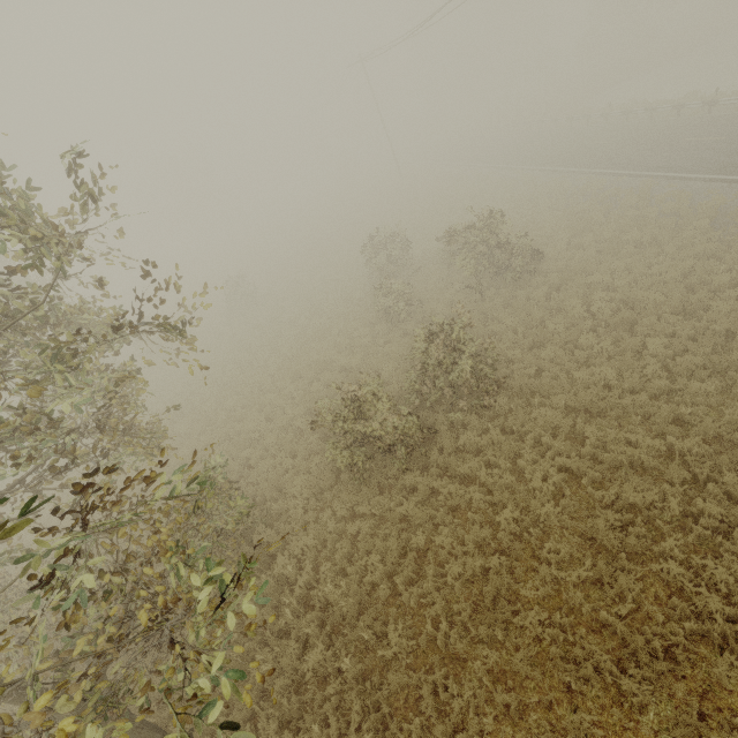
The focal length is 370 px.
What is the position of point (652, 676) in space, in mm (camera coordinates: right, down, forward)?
(4507, 4893, 5875)

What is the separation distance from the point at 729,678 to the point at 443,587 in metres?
4.66

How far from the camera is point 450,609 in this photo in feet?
25.8

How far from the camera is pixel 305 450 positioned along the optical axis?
1323cm

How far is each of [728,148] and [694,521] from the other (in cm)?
2012

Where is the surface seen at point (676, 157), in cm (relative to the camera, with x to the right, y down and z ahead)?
(1595, -1098, 1916)

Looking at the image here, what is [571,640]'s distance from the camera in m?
6.50

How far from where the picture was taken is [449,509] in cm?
963

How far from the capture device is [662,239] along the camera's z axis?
47.1ft

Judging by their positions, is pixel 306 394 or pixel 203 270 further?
pixel 203 270

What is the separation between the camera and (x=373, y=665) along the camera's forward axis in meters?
7.64

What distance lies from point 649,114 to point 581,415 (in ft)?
97.5

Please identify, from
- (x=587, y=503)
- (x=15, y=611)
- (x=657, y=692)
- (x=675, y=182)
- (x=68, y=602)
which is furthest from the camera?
(x=675, y=182)

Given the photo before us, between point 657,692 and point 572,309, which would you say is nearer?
point 657,692

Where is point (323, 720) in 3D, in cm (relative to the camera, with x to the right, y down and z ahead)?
(-90, 692, 727)

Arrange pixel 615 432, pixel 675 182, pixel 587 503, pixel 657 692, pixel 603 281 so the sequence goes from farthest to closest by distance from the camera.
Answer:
1. pixel 675 182
2. pixel 603 281
3. pixel 615 432
4. pixel 587 503
5. pixel 657 692

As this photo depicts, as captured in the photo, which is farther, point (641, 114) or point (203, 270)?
point (203, 270)

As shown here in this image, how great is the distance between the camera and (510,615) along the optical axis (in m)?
7.17

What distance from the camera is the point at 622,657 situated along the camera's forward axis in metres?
6.30

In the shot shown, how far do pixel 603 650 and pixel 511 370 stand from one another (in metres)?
7.67

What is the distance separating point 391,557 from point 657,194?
20233mm

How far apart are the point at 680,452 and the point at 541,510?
3.46 metres
